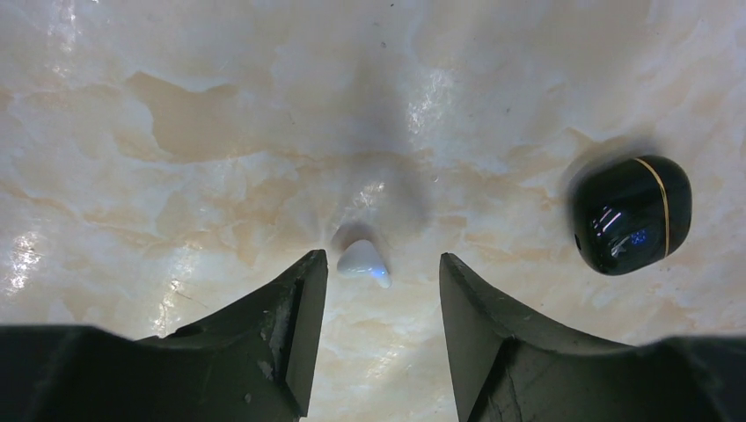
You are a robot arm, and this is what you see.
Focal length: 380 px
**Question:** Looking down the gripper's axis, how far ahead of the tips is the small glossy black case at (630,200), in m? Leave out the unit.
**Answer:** 0.016

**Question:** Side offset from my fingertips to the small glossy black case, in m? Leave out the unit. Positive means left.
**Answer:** -0.097

